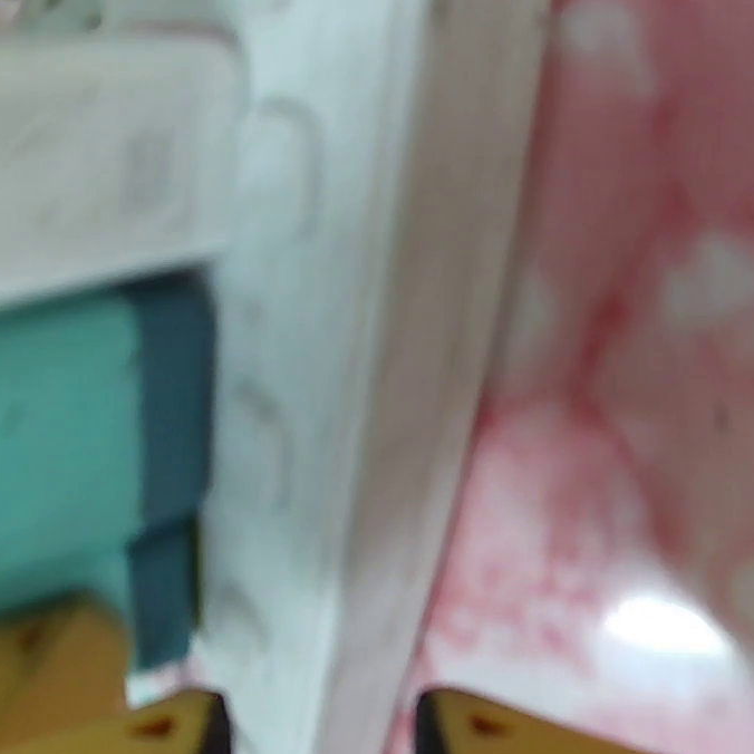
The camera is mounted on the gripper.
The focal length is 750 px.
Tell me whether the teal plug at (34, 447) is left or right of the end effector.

Left.

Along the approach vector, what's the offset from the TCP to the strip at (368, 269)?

1.0 inches.

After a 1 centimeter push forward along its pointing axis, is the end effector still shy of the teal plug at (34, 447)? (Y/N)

Y.

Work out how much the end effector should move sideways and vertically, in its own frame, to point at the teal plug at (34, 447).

Left 1.7 inches, then up 1.2 inches.

